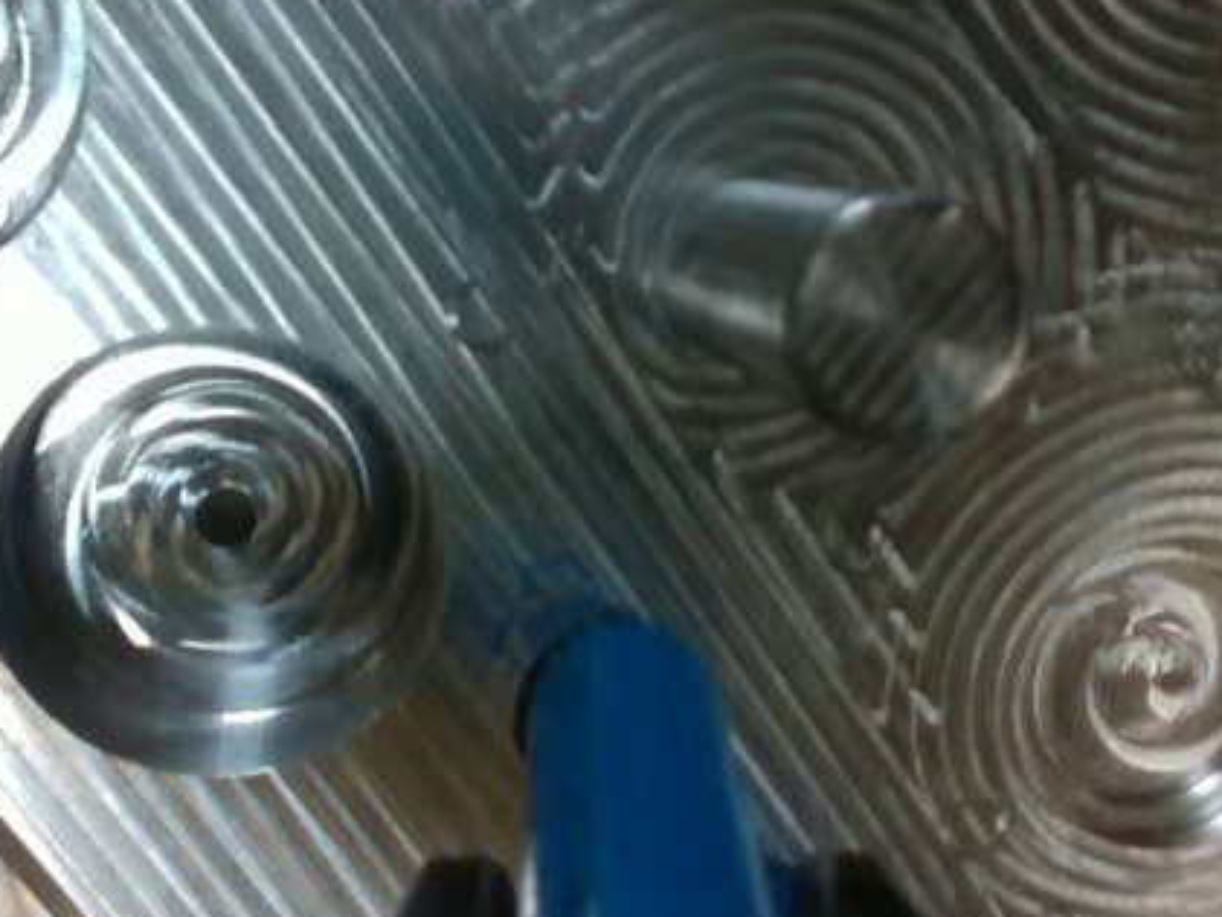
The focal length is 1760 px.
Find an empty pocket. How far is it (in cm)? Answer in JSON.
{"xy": [210, 555], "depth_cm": 16.2}
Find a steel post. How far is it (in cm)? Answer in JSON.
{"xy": [875, 303], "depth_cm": 11.6}
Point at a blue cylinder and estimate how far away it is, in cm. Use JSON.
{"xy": [648, 898], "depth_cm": 10.0}
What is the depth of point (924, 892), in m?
0.17
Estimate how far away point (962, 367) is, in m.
0.12
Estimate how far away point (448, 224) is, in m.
0.15
